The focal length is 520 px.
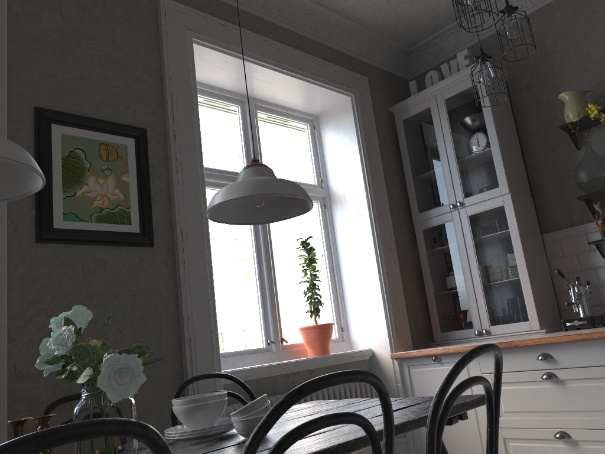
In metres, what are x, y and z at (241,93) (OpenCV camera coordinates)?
(-0.59, -0.94, 3.69)

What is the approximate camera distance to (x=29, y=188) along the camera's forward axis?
54.1 inches

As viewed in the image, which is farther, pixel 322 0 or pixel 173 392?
pixel 322 0

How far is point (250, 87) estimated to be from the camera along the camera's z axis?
3621mm

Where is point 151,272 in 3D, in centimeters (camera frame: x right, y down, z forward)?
(-83, 22, 250)

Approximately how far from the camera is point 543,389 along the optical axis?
281 cm

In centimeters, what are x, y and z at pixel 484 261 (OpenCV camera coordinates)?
(109, 24, 360)

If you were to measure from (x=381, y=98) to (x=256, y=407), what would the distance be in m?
3.21

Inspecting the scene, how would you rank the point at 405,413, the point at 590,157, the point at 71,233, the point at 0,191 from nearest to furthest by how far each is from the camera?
1. the point at 0,191
2. the point at 405,413
3. the point at 71,233
4. the point at 590,157

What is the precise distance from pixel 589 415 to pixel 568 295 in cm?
105

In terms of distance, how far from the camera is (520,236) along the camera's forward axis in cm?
342

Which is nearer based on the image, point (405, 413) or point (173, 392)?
point (405, 413)

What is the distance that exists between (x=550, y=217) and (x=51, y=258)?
3.12 metres

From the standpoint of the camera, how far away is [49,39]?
8.01ft

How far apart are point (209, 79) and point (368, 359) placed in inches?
86.7

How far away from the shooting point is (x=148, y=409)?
2331mm

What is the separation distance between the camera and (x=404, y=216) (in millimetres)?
4074

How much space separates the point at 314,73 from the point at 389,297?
5.44ft

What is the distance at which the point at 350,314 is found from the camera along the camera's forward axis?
12.6 ft

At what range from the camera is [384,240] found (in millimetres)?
3783

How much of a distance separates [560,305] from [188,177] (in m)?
2.58

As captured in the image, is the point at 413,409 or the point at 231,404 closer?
the point at 413,409

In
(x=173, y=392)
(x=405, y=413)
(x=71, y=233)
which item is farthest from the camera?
(x=173, y=392)
